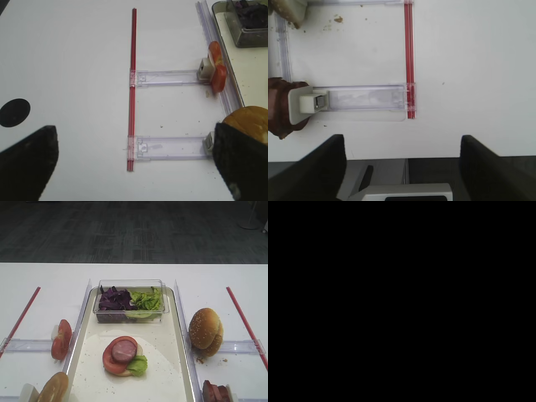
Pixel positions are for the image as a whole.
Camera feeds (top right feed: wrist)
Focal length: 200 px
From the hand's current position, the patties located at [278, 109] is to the left.
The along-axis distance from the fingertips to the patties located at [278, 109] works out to 0.10 metres.
